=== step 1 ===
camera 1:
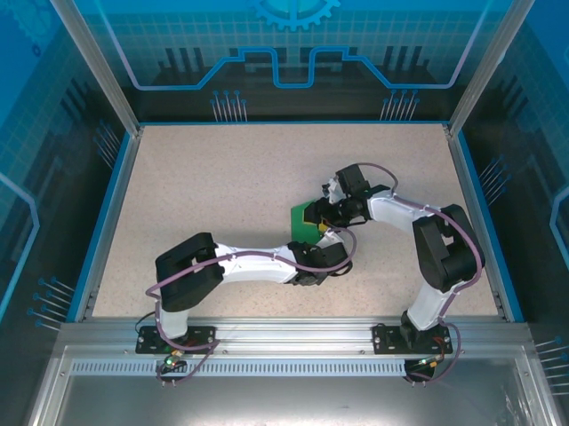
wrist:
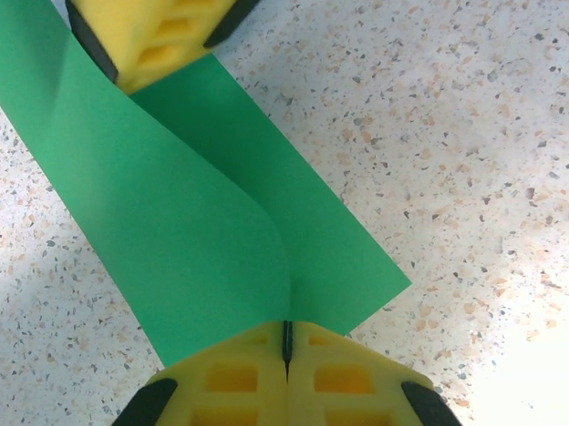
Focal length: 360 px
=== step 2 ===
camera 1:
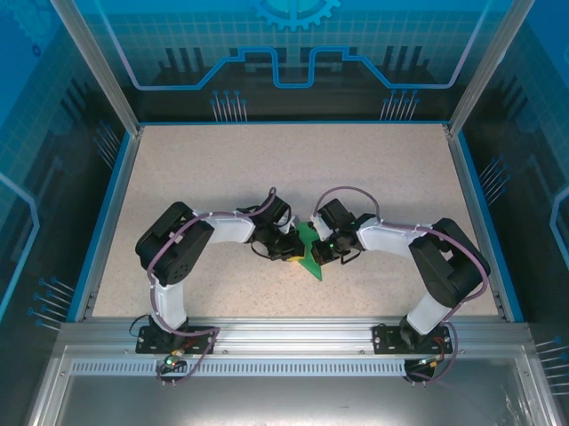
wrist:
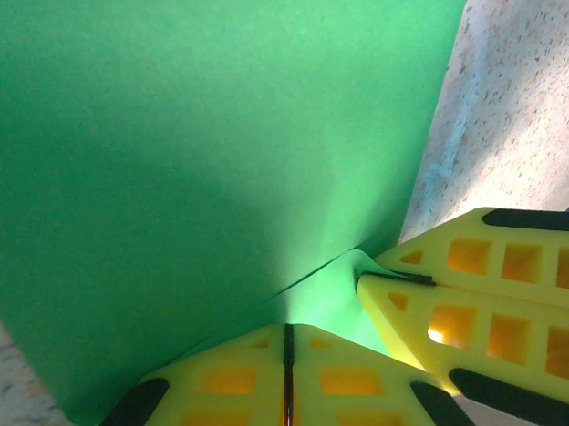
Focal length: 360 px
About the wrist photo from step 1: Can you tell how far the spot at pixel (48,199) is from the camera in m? 0.169 m
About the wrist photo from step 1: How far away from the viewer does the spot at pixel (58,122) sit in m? 0.160 m
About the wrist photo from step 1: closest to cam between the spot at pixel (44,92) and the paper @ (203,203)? The paper @ (203,203)
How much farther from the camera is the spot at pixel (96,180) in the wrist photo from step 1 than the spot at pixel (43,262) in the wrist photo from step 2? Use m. 0.108 m
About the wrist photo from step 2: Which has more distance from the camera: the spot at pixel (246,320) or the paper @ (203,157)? The spot at pixel (246,320)
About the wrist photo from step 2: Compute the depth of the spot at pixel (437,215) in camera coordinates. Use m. 0.137 m
